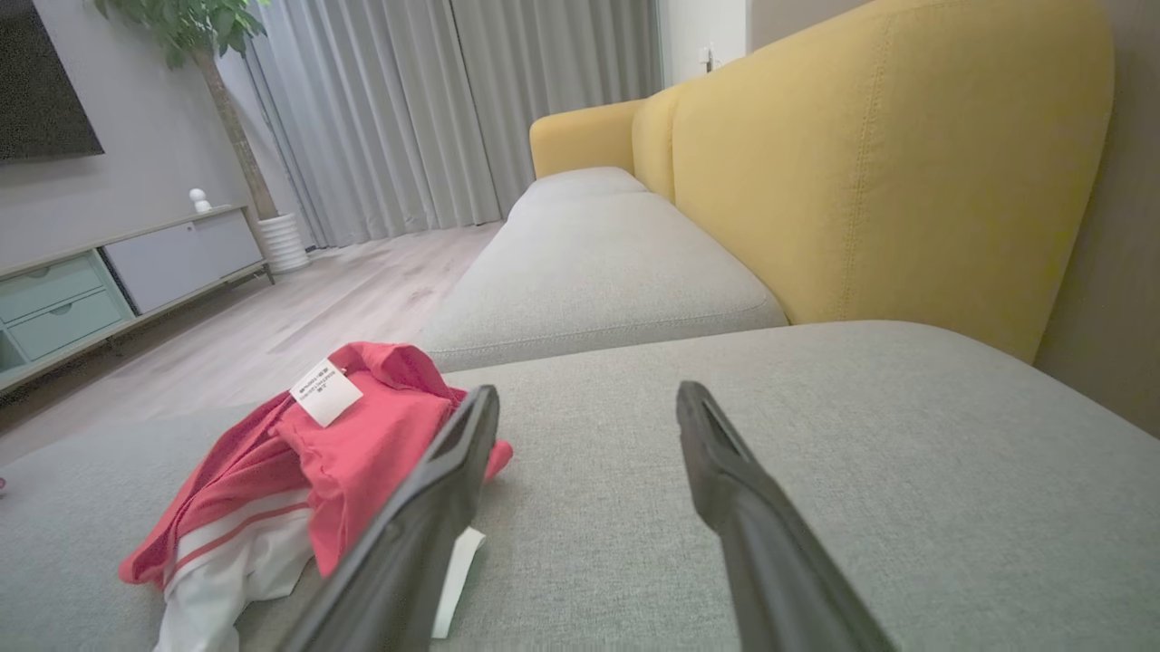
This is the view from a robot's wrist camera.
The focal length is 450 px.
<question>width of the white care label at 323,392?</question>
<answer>26 mm</answer>
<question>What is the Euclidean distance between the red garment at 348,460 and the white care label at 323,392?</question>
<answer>53 mm</answer>
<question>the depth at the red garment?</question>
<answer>204 mm</answer>
